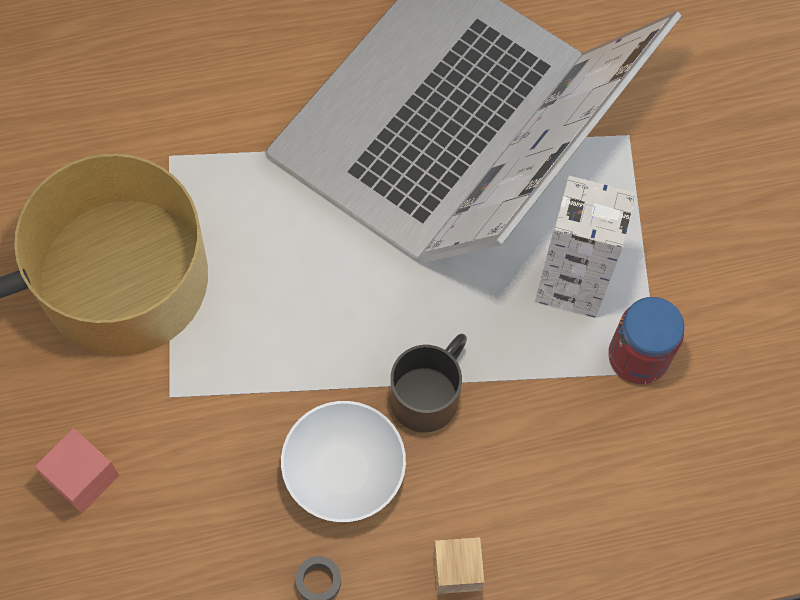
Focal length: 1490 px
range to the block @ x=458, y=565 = 1.56 m.
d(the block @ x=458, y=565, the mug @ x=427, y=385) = 0.22 m.
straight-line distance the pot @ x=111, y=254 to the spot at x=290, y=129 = 0.26 m.
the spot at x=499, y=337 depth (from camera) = 1.70 m.
